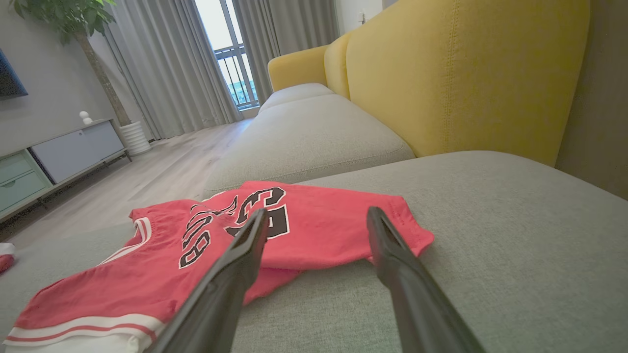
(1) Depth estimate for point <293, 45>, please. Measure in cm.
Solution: 315.6 cm
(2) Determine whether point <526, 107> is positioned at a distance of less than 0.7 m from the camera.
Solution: Yes
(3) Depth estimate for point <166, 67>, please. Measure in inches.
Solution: 126.1 in
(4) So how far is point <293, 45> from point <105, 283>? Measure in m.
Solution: 3.577 m
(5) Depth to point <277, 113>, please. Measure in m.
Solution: 1.172 m
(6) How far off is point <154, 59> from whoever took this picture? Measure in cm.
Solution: 313.8 cm
